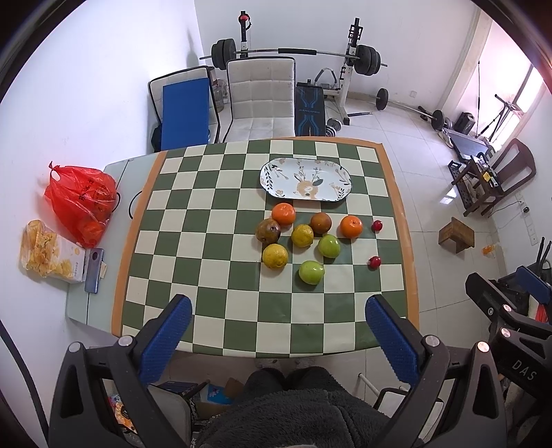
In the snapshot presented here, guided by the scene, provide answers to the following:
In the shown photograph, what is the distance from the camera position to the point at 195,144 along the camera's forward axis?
109.2 cm

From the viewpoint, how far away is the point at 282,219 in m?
0.557

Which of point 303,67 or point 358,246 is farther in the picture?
point 303,67

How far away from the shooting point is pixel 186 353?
1.096 metres

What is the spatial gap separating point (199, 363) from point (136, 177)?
1108 mm

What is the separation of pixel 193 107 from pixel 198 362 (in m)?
1.540

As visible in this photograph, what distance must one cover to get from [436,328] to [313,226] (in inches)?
54.03

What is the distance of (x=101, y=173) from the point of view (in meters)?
0.580

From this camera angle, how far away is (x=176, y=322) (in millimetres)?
94

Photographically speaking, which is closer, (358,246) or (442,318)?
(358,246)

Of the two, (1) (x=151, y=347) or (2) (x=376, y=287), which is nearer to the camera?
(1) (x=151, y=347)

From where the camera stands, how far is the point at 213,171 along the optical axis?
67.0 cm

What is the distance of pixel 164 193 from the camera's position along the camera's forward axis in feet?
2.093

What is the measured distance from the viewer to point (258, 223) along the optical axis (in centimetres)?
59.1

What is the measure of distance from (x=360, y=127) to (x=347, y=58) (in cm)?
75.4

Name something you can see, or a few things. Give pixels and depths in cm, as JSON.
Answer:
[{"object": "fruits", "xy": [304, 236], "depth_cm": 52.1}]

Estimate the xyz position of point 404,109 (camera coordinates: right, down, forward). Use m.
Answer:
(1.722, -1.684, 2.125)

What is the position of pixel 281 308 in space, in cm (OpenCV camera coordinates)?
(1.0, 18.4, 49.8)
